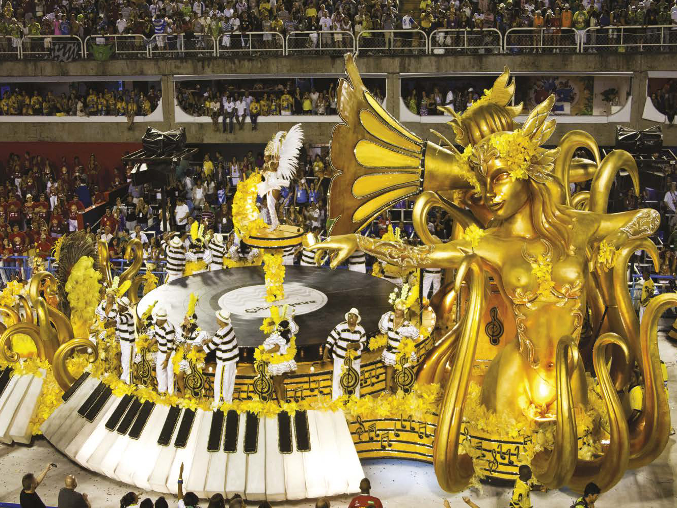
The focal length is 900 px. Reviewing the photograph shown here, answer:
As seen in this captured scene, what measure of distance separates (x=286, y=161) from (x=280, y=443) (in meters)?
5.50

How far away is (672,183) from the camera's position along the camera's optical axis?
24.7 m

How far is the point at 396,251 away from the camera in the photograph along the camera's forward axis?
461 inches

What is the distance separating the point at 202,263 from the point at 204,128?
35.8 feet

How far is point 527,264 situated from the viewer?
39.1 ft

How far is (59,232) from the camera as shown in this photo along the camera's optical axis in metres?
25.1

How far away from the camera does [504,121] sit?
12.9 meters

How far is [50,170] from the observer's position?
2863cm

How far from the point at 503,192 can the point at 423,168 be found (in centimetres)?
158

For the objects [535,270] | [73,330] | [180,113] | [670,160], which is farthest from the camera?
[180,113]

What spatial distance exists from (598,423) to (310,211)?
1289 cm

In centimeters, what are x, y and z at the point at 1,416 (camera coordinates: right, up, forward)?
(-543, -261, 1432)

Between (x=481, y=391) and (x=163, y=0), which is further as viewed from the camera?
(x=163, y=0)

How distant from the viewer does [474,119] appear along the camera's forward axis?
42.5 feet

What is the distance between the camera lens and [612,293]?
12475 millimetres

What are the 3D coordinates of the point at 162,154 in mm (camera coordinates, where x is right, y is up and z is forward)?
(-3923, 2228, 20029)

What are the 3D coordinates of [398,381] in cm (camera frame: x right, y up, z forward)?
(87, -187, 1312)

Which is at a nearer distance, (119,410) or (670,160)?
(119,410)

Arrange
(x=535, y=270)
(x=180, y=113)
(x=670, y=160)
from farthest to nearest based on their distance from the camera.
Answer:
1. (x=180, y=113)
2. (x=670, y=160)
3. (x=535, y=270)

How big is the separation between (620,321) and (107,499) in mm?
7629

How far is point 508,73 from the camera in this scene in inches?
538

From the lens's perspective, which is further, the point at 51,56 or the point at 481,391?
the point at 51,56

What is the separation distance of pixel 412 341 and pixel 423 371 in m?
0.64
